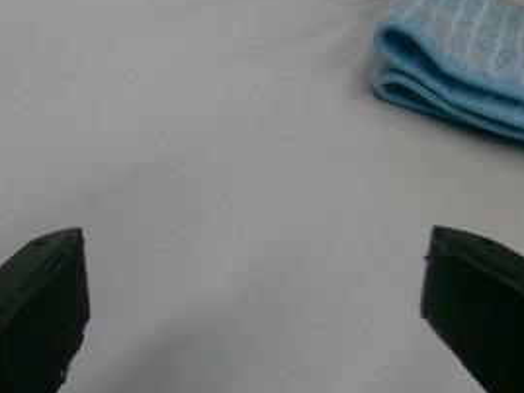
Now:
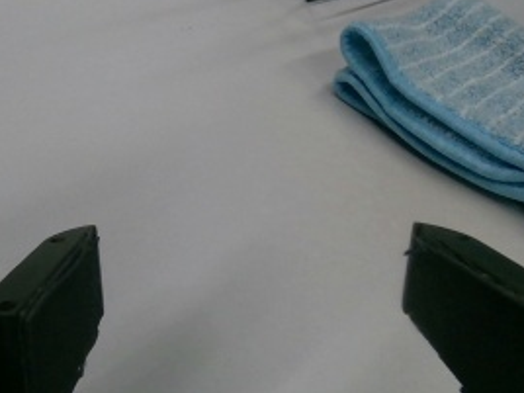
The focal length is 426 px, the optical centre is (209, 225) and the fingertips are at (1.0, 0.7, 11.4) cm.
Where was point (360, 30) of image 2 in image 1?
[397, 25]
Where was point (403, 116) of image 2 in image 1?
[468, 100]
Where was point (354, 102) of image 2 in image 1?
[404, 100]
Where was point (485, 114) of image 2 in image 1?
out of view
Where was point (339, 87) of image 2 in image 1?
[384, 89]
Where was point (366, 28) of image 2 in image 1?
[401, 21]
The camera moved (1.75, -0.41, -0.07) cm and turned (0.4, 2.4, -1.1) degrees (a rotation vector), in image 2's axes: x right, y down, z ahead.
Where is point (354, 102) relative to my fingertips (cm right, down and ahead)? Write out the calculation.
Match in image 1: (404, 100)
Lens distortion: small
With the camera's turn undone = (404, 100) rotated by (-0.4, -2.4, 1.1) degrees = (385, 109)
Shift in x = 385 − 354 = 31 px
Pixels from centre = 385 − 209 = 176 px
Depth = (focal length × move right − pixels from centre × move ahead) / shift = (426 × 1.75 − 176 × (-0.07)) / 31 = (745.5 − (-12.32)) / 31 = 757.82 / 31 = 24.4 cm
Right of the camera = (x − centre x) × depth / focal length = (354 − 209) × 24.4 / 426 = 8.3 cm
Down from the camera = (y − centre y) × depth / focal length = (102 − 225) × 24.4 / 426 = -7.0 cm
From the fingertips = (right, down, depth) − fingertips = (8.3, -7.0, 24.4) − (1.0, 0.7, 11.4) = (7.3, -7.7, 13.0) cm
Between the fingers? no
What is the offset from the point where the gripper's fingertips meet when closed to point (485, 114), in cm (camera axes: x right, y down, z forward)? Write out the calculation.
Match in image 1: out of view, so can't triangulate
Depth ≈ 22.3 cm
Right of the camera ≈ 14.6 cm
Down from the camera ≈ -5.9 cm
From the fingertips = (right, down, depth) − fingertips = (14.6, -5.9, 22.3) − (1.0, 0.7, 11.4) = (13.6, -6.6, 10.9) cm
Between the fingers? no
